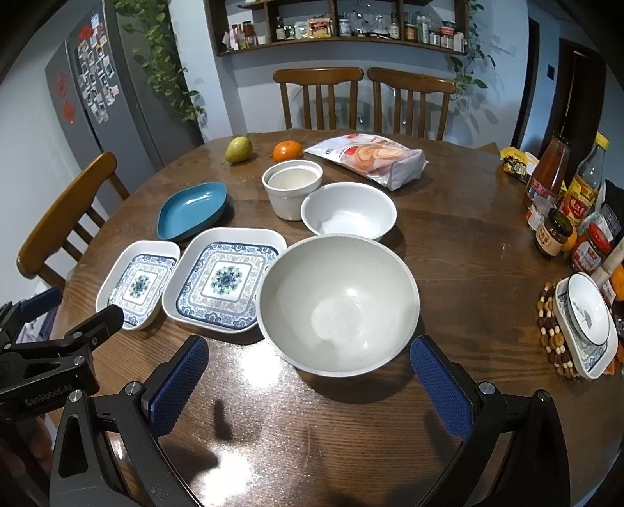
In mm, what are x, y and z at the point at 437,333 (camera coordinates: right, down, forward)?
(136, 71, 224)

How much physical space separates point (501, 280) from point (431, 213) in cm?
15.2

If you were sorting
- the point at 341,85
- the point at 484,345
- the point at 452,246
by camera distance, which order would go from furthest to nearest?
the point at 341,85, the point at 452,246, the point at 484,345

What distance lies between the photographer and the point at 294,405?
0.644ft

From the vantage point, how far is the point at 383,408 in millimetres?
186

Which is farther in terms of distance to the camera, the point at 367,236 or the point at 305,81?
the point at 305,81

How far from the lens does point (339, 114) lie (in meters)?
1.17

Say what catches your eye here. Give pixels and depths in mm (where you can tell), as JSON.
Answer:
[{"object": "smaller white bowl", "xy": [348, 210], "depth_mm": 335}, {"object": "white ramekin", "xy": [293, 188]}, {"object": "beaded mat", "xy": [552, 339]}, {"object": "large grey bowl", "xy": [338, 304], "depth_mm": 251}]

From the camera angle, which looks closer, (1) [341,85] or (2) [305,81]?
(2) [305,81]

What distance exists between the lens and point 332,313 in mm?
246

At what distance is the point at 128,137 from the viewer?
0.85 metres

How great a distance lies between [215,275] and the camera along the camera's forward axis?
29.6 centimetres

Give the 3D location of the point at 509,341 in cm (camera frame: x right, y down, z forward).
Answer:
(23.5, 8.7, 20.0)

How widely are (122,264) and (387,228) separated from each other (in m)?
0.41

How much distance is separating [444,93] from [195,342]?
1.33 metres

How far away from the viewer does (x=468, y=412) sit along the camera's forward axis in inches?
2.18

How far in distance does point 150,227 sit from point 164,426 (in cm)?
43.6

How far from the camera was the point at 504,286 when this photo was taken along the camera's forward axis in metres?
0.24
